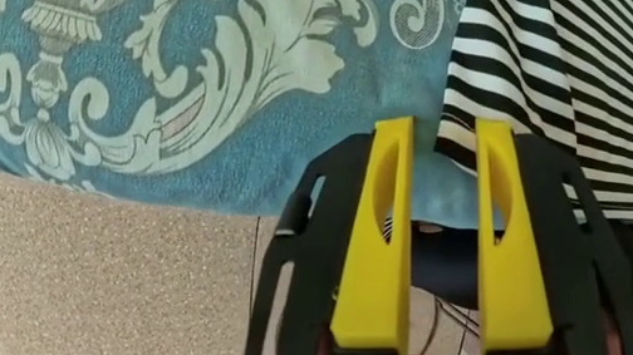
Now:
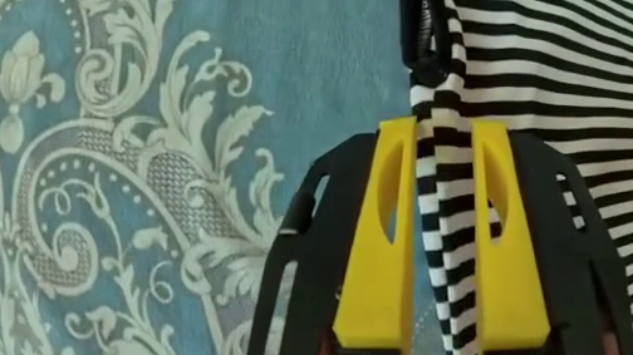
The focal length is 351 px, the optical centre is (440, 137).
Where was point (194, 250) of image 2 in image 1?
out of view
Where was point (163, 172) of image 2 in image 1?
out of view
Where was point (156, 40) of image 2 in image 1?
out of view
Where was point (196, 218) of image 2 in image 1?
out of view
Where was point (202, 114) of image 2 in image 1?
out of view
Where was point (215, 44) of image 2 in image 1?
out of view
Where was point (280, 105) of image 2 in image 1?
out of view
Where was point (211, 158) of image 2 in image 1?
out of view
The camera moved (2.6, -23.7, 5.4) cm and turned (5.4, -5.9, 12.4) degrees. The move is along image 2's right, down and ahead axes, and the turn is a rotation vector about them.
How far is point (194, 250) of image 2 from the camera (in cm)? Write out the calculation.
Same point in image 1: out of view, so can't triangulate
Depth by eye ≈ 12.6 cm
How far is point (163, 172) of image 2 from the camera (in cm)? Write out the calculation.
Same point in image 1: out of view, so can't triangulate
Depth by eye ≈ 12.5 cm
